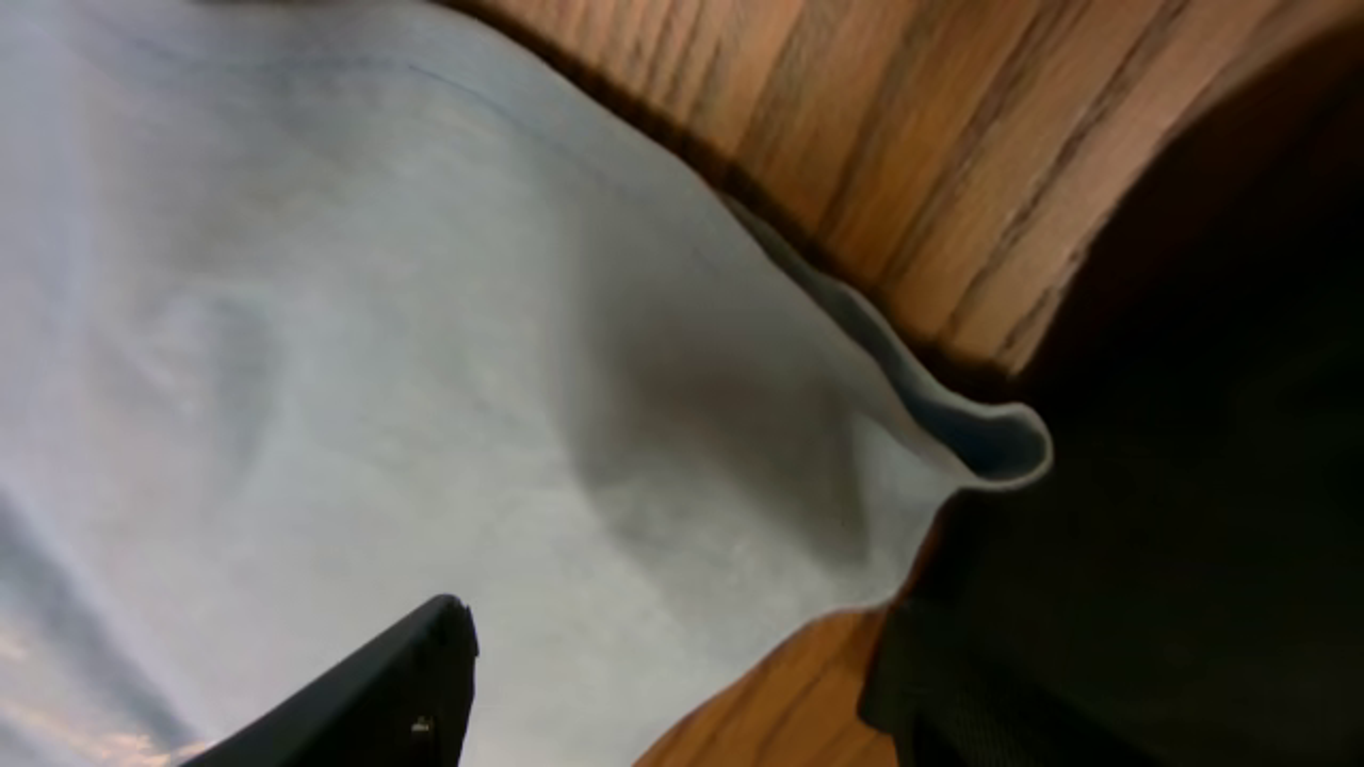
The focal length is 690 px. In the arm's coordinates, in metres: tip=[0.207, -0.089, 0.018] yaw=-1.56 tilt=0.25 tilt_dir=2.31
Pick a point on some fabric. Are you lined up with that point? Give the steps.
Fabric: at (418, 354)
Spot straight below the gripper: (708, 487)
Gap right in the picture ≈ -0.051 m
Gap up in the picture ≈ 0.020 m
Picture right, in the arm's axes = (cos(yaw), sin(yaw)) = (cos(-1.56), sin(-1.56)) = (0.011, -1.000)
Picture up, in the arm's axes = (-sin(yaw), cos(yaw)) = (1.000, 0.011)
Move = gap right × picture right + gap up × picture up = -0.051 × (0.011, -1.000) + 0.020 × (1.000, 0.011) = (0.019, 0.051) m
Target = tip + move = (0.207, -0.089) + (0.019, 0.051) = (0.226, -0.038) m
Length of the move = √(0.019² + 0.051²) = 0.054 m
Lined up (within 0.02 m)? 0.054 ≥ 0.02, so no
